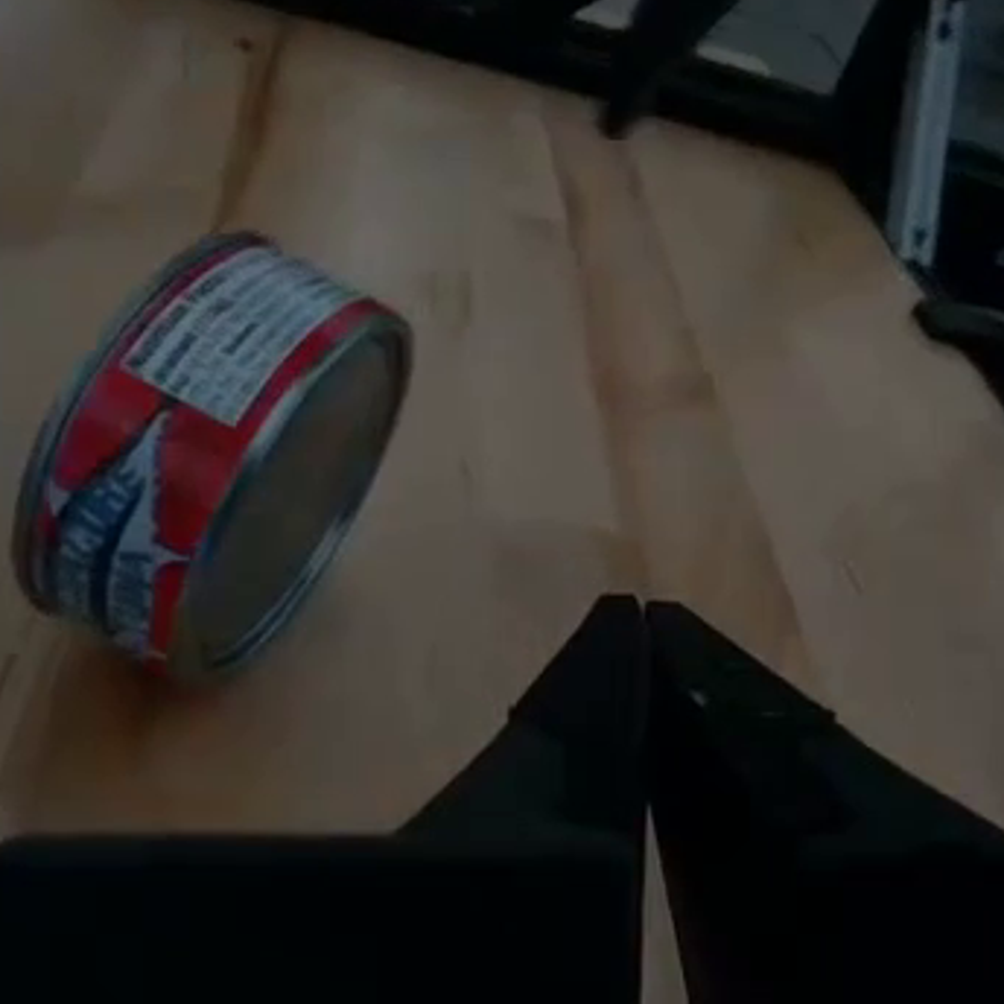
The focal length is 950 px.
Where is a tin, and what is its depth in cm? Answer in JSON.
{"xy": [217, 430], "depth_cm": 15.2}
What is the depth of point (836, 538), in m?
0.308
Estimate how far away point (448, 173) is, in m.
0.413
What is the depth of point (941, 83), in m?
0.531
